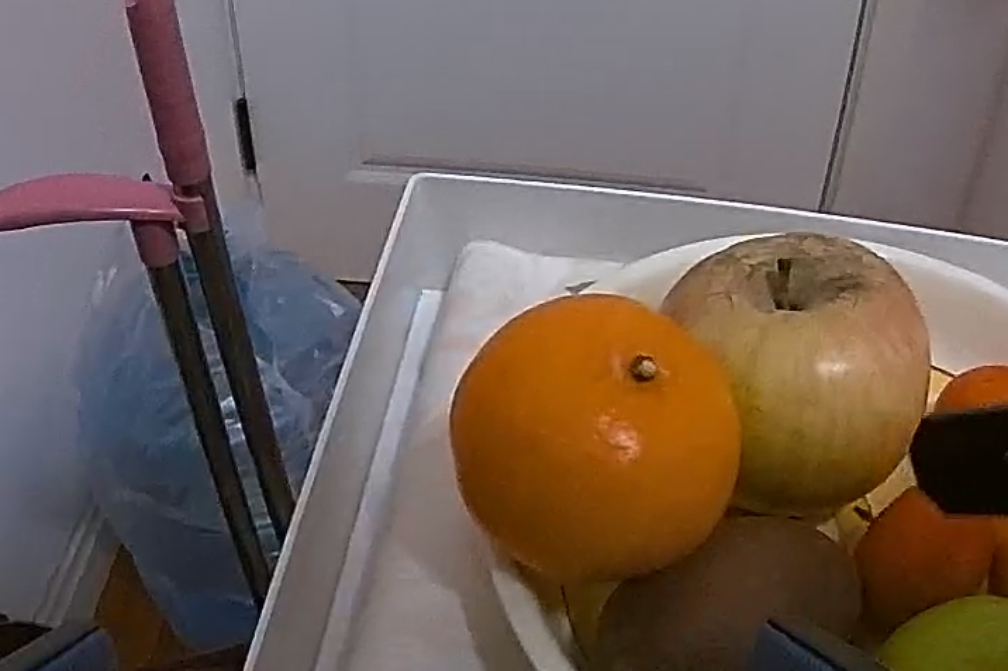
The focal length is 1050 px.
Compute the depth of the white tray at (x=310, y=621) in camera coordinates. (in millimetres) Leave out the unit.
226
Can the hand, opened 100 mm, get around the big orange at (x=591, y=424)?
Yes
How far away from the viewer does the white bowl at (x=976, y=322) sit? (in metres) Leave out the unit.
0.290
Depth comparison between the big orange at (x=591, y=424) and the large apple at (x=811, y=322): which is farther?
large apple
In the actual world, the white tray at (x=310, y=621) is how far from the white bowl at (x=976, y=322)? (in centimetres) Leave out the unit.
21.5
